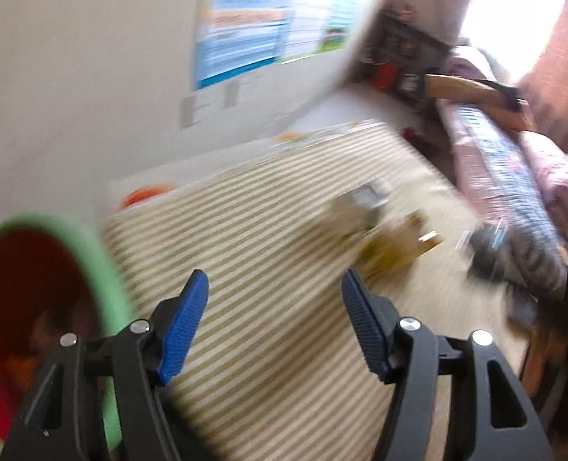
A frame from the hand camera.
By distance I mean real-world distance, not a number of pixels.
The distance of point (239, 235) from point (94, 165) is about 34.8 centimetres.
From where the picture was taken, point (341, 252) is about 28.7 centimetres away.
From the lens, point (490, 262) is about 22.2 centimetres away.
